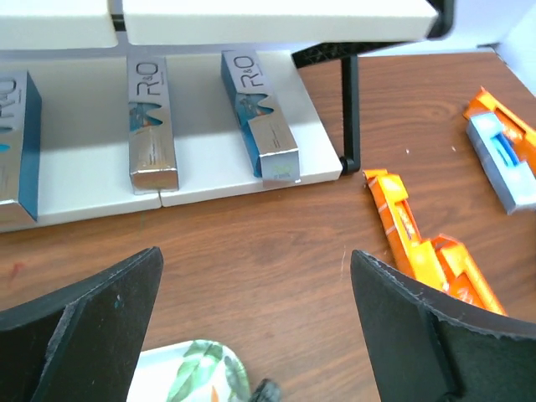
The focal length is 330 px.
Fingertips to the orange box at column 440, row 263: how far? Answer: 30.7 cm
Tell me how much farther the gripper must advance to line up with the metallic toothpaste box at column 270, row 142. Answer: 22.1 cm
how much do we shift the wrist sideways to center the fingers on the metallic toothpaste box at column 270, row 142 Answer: 0.7 cm right
